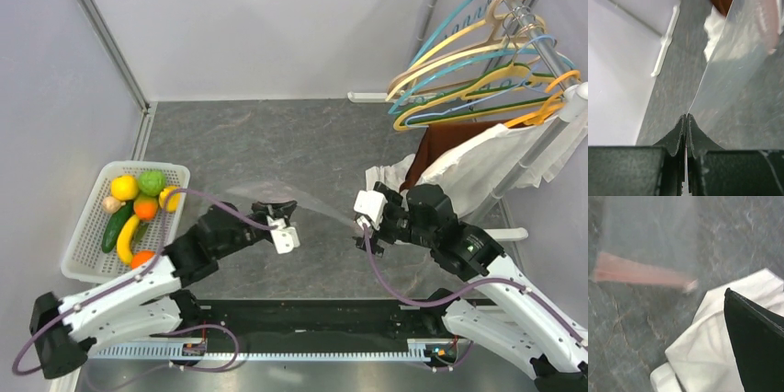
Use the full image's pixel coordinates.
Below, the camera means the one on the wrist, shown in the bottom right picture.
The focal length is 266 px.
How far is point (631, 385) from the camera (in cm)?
34.3
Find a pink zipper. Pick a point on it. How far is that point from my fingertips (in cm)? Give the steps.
Where the fingertips would meet: at (648, 299), depth ≈ 14.9 cm
Pink zipper: at (643, 277), depth ≈ 36.7 cm
Ahead = object depth - fingertip depth = 36.7 - 14.9 = 21.8 cm
Right of the fingertips ≈ -1.0 cm
Down from the fingertips ≈ -0.1 cm
Straight-line distance = sqrt(ahead^2 + right^2 + down^2) = sqrt(21.8^2 + (-1.0)^2 + (-0.1)^2) = 21.8 cm
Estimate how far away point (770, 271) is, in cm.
44.0
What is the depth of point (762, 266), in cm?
43.7
